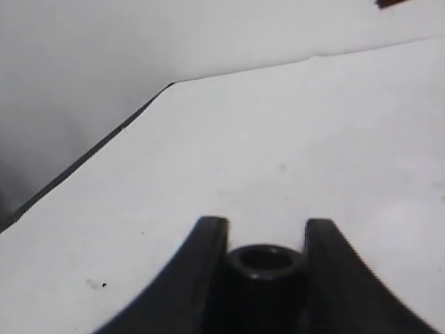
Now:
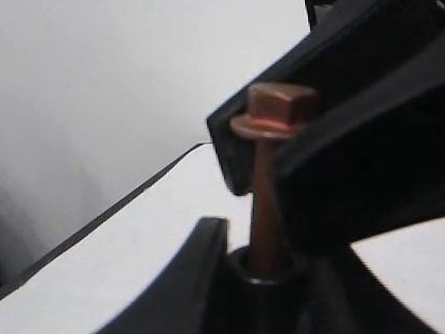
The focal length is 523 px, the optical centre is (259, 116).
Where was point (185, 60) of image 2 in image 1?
[146, 0]
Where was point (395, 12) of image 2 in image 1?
moved
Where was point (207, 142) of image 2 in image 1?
[180, 81]
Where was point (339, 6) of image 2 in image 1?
moved
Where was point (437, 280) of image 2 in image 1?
[385, 164]
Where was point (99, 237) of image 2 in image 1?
[82, 174]
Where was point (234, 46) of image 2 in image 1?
out of view
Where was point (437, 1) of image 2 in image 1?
out of view
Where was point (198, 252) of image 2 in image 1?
on the gripper
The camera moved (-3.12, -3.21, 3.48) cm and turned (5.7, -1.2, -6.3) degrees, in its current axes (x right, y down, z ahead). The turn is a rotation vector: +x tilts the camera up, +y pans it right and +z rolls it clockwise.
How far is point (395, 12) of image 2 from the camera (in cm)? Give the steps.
In image 1: it moved, so can't triangulate
Depth by eye ≈ 13.2 cm
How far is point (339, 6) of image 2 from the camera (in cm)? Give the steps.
In image 1: it moved, so can't triangulate
Depth by eye ≈ 13.7 cm
